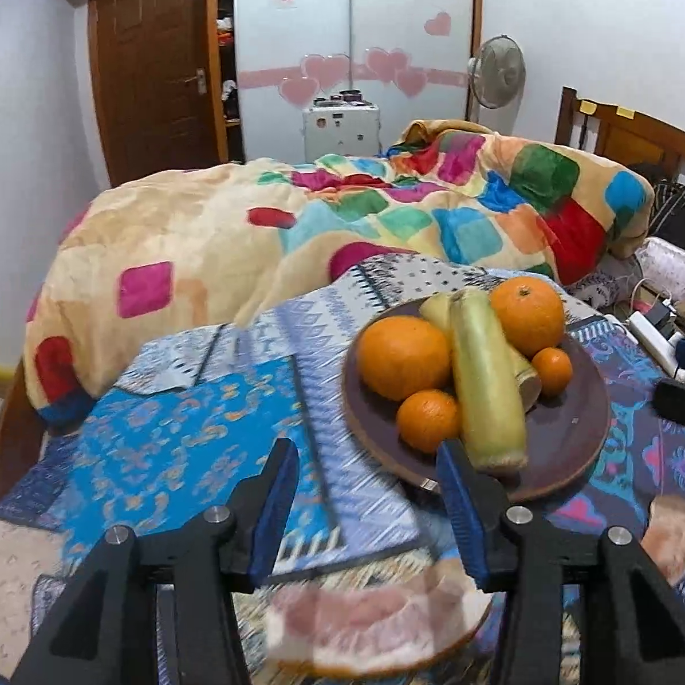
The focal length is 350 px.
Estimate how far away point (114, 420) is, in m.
0.23
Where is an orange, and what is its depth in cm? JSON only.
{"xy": [426, 416], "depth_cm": 18.8}
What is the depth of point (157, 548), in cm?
6.3
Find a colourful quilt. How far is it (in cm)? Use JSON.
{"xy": [166, 253], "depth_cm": 45.0}
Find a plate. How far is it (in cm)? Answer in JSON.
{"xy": [567, 429], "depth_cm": 21.0}
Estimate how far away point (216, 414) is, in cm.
23.4
